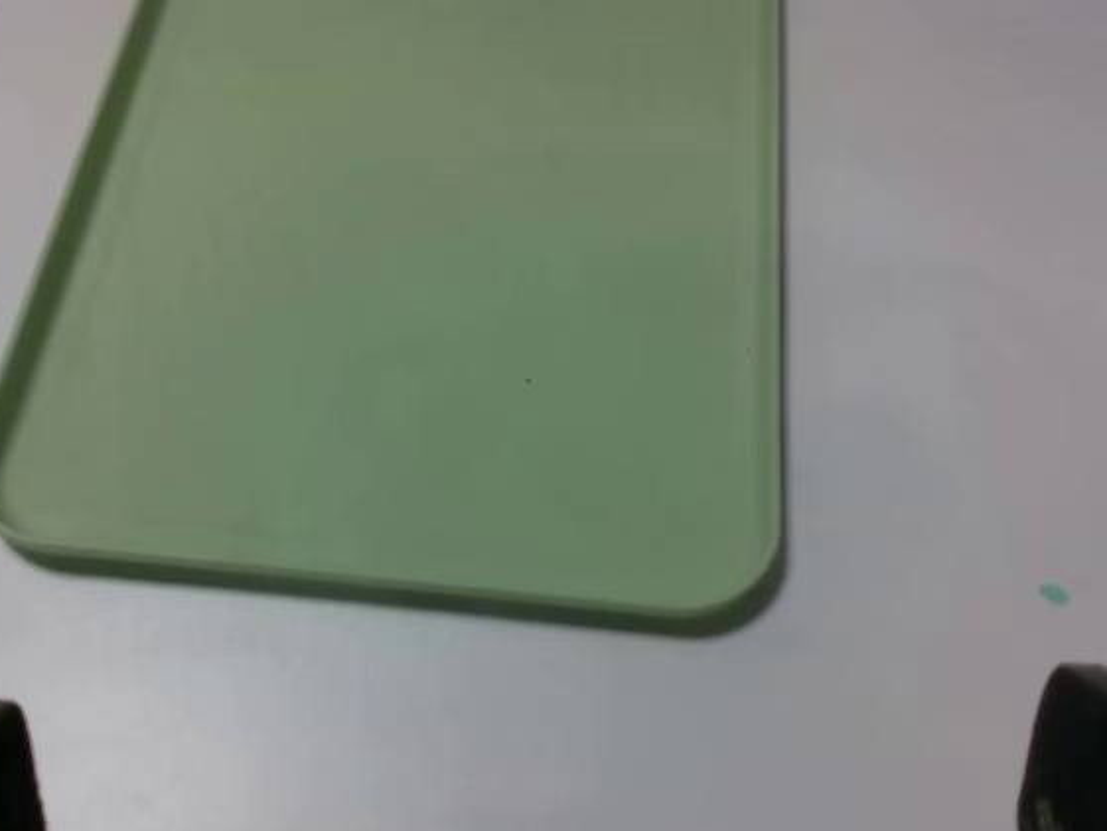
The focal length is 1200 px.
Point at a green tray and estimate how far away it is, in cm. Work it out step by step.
Position in the image: (439, 295)
Endpoints: (22, 316), (782, 316)
Size in pixels = 782 - 22 = 760 px
Real size ≈ 27.0 cm
Depth = focal length · real size / size in pixels = 1200 · 27.0 / 760 = 42.6 cm
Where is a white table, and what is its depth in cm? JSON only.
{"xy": [910, 295], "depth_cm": 43.9}
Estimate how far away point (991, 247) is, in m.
0.451
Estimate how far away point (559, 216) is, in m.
0.457
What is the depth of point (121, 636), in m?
0.372
